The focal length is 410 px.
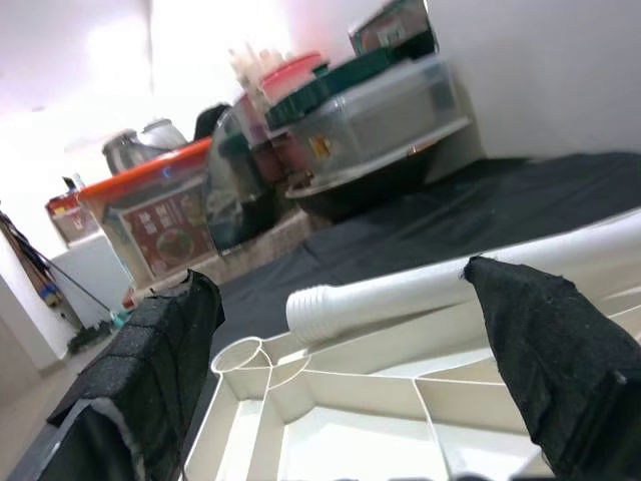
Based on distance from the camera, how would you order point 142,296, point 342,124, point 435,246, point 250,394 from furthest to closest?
1. point 142,296
2. point 342,124
3. point 435,246
4. point 250,394

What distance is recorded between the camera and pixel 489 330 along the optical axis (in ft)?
0.315

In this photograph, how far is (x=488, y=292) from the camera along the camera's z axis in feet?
0.318

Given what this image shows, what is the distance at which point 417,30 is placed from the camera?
32.60 inches

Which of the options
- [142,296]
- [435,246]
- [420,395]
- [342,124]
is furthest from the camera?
[142,296]

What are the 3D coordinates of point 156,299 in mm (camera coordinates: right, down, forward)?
(-34, 12, 83)

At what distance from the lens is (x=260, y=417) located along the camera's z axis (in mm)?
299

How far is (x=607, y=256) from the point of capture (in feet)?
0.900

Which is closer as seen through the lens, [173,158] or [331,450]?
[331,450]

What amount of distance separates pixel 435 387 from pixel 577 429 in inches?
7.73

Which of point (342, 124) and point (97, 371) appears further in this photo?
point (342, 124)

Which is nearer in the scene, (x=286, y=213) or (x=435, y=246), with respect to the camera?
(x=435, y=246)

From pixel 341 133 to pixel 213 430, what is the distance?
59.9cm

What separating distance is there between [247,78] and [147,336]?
58.64 inches

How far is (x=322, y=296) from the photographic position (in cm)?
34.9

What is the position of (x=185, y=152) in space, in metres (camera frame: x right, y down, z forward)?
(-0.343, -0.216, 1.008)

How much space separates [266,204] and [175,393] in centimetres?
105.6

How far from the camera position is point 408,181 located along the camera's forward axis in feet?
2.633

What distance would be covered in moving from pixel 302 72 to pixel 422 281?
3.448 feet

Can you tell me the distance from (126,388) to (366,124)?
0.737 meters

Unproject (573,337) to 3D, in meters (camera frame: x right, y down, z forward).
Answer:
(0.041, 0.016, 0.068)

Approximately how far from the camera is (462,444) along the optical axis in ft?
0.750

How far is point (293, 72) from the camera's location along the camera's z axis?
3.967 feet
